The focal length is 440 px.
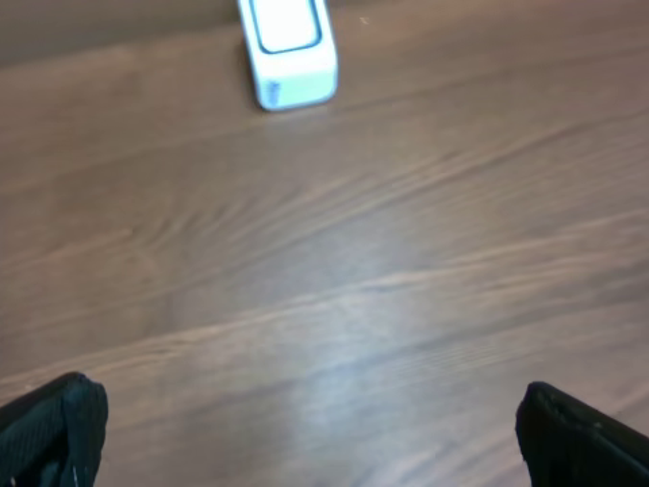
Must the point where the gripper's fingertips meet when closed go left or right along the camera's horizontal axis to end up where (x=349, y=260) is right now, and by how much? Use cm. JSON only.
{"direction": "right", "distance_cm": 3.0}

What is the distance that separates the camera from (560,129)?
0.531m

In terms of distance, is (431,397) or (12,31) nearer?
(431,397)

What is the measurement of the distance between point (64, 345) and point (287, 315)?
21.6 cm

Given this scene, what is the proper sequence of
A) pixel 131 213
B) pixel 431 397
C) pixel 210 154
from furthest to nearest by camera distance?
pixel 210 154, pixel 131 213, pixel 431 397

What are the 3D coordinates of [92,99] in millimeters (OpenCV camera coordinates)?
(-276, -171, 509)

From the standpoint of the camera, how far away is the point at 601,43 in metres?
0.583

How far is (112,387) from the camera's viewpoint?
0.398 metres

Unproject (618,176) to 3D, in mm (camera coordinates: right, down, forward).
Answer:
(336, -76, 512)

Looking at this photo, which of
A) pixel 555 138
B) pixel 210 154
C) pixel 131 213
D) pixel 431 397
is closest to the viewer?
pixel 431 397

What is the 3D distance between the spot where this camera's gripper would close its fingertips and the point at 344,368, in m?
0.335

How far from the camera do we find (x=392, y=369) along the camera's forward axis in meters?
0.420

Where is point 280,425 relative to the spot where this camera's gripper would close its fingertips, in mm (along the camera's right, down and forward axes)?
(-36, 131, 301)

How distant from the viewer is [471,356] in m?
0.429

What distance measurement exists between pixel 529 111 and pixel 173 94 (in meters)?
0.428

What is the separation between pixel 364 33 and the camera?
1.861 ft

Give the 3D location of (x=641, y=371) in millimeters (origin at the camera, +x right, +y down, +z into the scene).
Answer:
(308, 125, 435)

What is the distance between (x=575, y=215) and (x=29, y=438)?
21.02 inches

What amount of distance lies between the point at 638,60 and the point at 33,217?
755mm

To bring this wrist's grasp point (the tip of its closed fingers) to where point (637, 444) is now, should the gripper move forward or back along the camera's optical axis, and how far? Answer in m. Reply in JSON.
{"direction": "back", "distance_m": 0.027}

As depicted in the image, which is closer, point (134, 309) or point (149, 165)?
point (134, 309)

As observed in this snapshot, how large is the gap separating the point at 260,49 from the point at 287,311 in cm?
27.7

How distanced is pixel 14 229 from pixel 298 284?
0.306 m

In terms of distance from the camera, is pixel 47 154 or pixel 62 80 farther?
pixel 62 80

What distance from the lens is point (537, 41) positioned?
1.900ft

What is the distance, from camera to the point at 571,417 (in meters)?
0.080

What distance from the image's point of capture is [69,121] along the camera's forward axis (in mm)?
497
